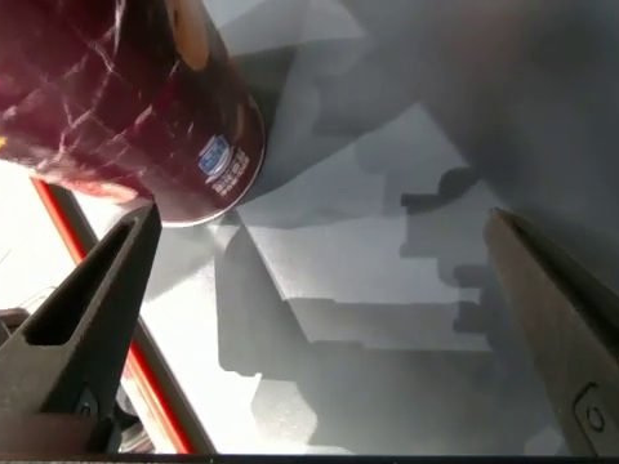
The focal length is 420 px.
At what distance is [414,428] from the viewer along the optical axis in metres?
0.146

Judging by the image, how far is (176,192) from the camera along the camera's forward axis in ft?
0.418

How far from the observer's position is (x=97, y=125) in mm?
82

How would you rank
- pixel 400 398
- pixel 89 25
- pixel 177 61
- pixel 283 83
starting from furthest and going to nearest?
1. pixel 283 83
2. pixel 400 398
3. pixel 177 61
4. pixel 89 25

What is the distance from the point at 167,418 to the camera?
0.519 ft

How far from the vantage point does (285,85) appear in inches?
7.00

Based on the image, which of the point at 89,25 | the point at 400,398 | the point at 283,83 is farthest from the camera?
the point at 283,83

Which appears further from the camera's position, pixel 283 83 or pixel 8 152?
pixel 283 83

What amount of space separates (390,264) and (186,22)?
0.106 meters

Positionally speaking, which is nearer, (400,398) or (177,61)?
(177,61)

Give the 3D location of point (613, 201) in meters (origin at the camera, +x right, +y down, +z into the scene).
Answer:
(0.109, -0.011, 0.154)

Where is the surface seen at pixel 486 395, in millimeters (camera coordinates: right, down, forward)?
(61, 56, 146)

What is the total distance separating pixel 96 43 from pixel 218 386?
126mm

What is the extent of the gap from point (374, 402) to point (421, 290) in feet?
0.141

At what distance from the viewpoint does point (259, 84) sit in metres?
0.179

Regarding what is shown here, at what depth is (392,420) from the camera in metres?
0.148

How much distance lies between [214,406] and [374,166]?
110mm

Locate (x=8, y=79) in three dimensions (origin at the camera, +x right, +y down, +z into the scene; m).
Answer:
(-0.046, -0.023, 0.062)

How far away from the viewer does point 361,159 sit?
0.168 meters

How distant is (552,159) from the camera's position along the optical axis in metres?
0.160

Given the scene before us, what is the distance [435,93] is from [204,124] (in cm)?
10.1

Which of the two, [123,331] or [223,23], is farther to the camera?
[223,23]

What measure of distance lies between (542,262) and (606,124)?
9.7cm
